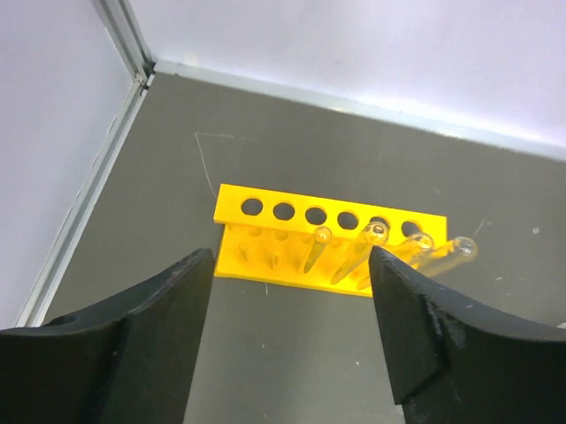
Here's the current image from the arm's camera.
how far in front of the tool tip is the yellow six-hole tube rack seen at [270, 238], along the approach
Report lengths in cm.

Approx. 15.5 centimeters.

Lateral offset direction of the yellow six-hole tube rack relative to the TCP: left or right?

Left.

